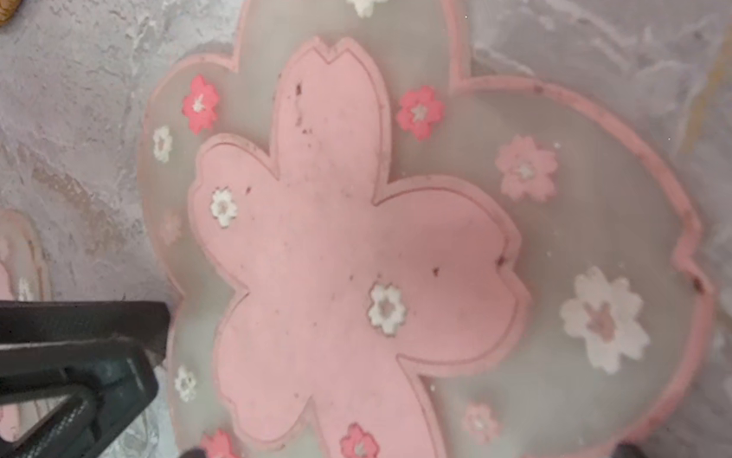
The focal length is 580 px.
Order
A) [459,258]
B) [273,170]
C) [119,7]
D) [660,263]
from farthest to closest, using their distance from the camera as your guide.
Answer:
[119,7]
[273,170]
[459,258]
[660,263]

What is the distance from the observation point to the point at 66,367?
147mm

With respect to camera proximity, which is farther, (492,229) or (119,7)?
(119,7)

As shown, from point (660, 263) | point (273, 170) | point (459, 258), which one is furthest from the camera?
point (273, 170)

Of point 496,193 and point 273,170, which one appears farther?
point 273,170

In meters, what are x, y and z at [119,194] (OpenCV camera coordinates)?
(-0.079, -0.012, 0.196)

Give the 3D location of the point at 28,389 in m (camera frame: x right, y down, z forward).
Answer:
(-0.076, 0.033, 0.145)

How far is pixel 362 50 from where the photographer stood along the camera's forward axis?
0.399ft

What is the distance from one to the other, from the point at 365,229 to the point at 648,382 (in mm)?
60

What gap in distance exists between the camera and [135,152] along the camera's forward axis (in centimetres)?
18.5

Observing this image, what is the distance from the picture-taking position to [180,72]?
16.6 cm

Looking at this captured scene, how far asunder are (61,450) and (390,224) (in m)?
0.094

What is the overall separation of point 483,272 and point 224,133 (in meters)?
0.080

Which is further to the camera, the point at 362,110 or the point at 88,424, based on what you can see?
the point at 88,424

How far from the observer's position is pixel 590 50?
0.298 ft

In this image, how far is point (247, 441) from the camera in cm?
16.5

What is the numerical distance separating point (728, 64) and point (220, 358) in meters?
0.137

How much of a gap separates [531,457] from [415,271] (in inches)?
1.48

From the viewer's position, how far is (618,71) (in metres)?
0.089

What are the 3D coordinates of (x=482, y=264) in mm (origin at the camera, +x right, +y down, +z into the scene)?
(22, 6, 109)

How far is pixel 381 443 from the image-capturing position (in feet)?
0.438

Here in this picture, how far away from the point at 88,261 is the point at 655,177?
190 mm

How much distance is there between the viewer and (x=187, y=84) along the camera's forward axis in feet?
0.537
